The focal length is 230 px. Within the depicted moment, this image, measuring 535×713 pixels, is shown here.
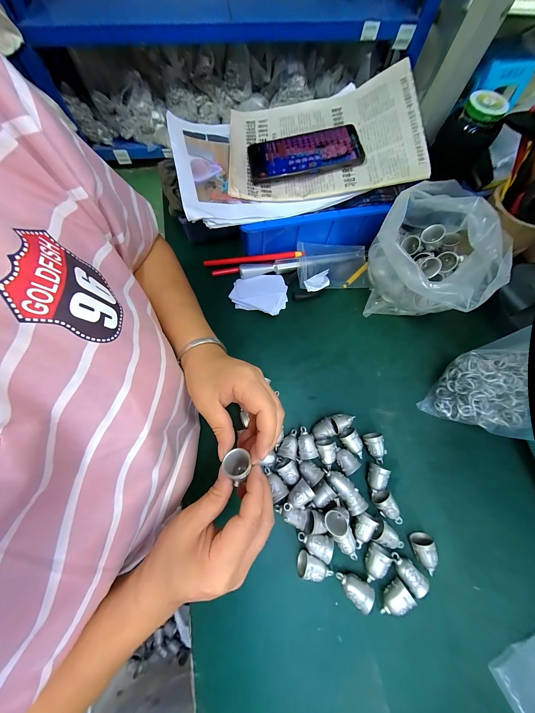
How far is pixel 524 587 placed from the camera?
0.868ft

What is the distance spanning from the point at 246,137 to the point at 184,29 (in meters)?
1.725

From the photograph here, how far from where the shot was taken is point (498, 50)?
131.8 centimetres

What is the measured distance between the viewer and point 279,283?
14.57 inches

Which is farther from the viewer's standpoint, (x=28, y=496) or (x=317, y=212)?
(x=317, y=212)

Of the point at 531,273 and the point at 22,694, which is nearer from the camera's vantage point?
the point at 22,694

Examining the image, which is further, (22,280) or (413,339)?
(413,339)

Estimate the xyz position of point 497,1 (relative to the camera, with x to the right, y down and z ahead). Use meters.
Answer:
(0.241, -0.372, 0.240)

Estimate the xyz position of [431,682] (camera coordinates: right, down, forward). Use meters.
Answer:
(0.169, 0.335, 0.235)

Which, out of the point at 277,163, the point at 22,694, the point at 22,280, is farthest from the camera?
the point at 277,163

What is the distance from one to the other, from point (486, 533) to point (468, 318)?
30.7cm

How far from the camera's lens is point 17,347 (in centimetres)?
12.0

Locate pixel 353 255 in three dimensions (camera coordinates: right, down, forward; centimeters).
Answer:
(14.9, -17.6, 39.9)

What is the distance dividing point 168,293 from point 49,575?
0.774ft

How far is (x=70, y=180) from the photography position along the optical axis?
13.7 centimetres

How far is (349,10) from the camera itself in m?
1.377

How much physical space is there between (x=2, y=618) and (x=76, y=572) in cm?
3.2

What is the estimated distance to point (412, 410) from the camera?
1.076 ft

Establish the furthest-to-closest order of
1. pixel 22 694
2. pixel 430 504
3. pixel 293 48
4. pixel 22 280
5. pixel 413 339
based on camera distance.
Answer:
pixel 293 48 → pixel 413 339 → pixel 430 504 → pixel 22 694 → pixel 22 280

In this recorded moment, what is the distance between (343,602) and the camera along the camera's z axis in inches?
9.97

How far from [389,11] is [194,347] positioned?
227.5cm

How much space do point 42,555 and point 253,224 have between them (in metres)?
0.372

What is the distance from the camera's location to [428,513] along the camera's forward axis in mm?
286
